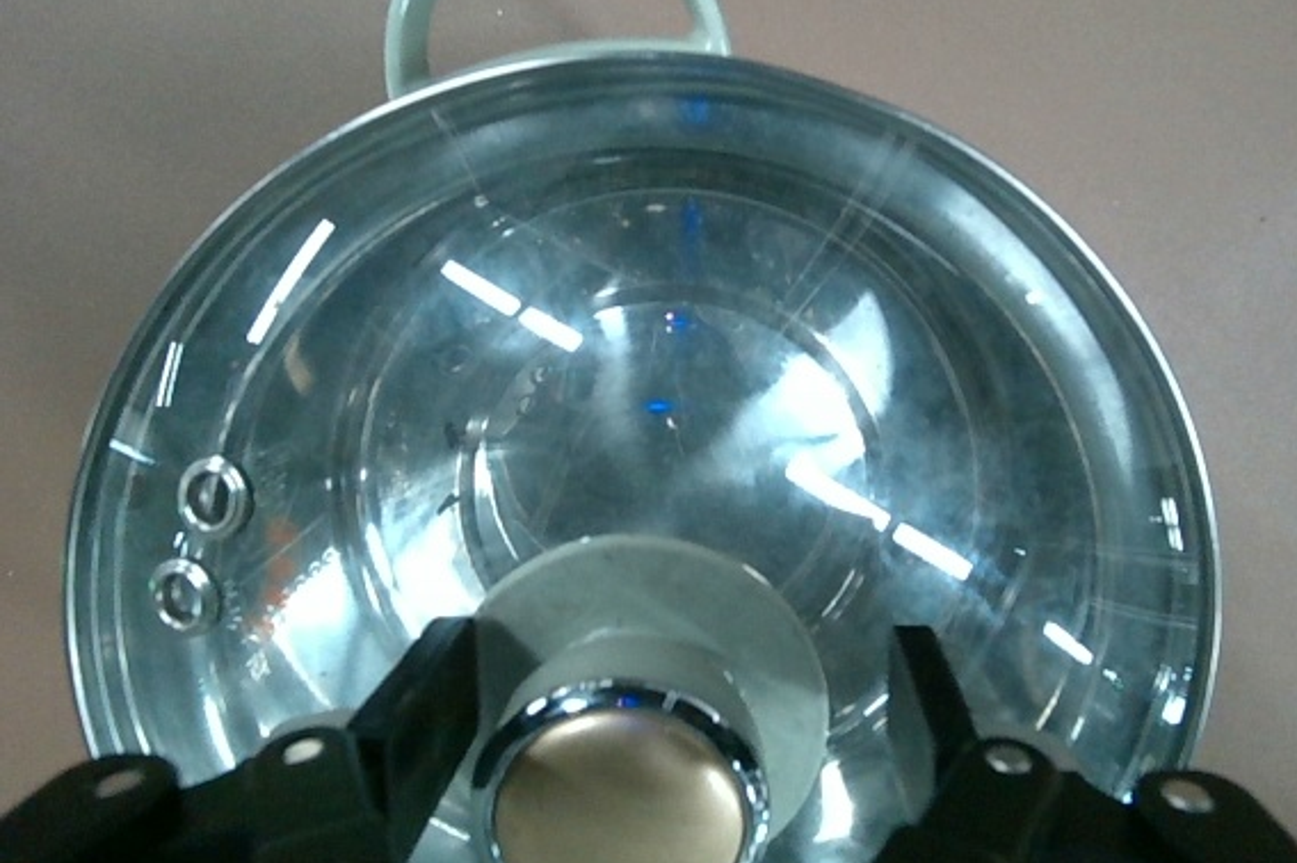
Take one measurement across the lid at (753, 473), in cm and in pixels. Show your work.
True size ~ 22.5 cm
Edges: (127, 358), (1213, 559)
Apparent size = sqrt((1213 - 127)**2 + (559 - 358)**2) = 1104 px
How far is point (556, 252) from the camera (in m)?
0.242
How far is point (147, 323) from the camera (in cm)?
17.1
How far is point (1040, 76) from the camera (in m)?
0.301
